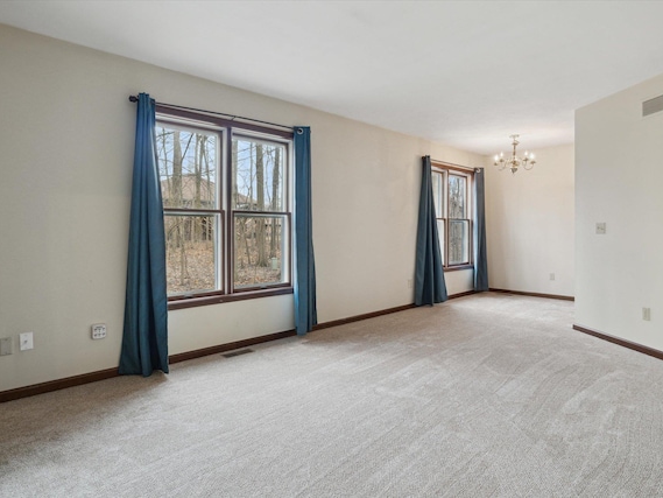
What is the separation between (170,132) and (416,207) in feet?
12.5

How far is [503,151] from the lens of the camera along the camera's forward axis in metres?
7.06

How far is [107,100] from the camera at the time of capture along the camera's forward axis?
329cm

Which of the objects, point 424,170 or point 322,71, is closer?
point 322,71

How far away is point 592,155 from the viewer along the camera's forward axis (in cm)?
433

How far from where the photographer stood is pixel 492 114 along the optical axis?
486 cm

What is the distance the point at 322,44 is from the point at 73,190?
90.9 inches

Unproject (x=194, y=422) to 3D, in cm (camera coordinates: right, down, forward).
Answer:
(-88, 111, 249)

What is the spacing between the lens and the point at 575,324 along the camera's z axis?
4633mm

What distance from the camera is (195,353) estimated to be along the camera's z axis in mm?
3768

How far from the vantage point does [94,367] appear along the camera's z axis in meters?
3.26

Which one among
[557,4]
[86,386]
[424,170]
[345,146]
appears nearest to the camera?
[557,4]

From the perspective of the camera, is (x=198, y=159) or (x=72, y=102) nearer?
(x=72, y=102)

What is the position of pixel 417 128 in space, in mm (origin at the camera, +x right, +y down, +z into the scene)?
(1279, -1769, 5591)

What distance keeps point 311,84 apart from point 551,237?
5285mm

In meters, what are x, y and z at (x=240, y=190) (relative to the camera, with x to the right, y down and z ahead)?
(-0.97, -0.63, 4.15)

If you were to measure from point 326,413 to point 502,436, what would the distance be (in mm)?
1101

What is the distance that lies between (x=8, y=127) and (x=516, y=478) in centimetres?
396

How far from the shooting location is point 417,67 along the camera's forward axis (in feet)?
11.4

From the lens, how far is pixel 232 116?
13.0ft

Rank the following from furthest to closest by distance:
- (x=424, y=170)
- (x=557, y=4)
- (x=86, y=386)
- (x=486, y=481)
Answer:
(x=424, y=170) > (x=86, y=386) > (x=557, y=4) > (x=486, y=481)

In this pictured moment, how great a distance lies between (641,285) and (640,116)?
1719mm

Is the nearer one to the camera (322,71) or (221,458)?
(221,458)
